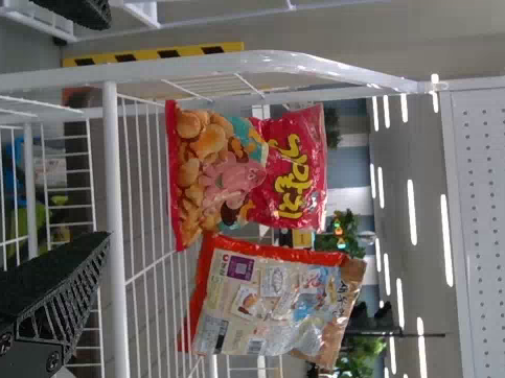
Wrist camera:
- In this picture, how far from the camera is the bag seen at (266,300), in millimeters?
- Roughly 490 millimeters.
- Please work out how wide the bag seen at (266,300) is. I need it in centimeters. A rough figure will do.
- I'd say 20 centimeters.
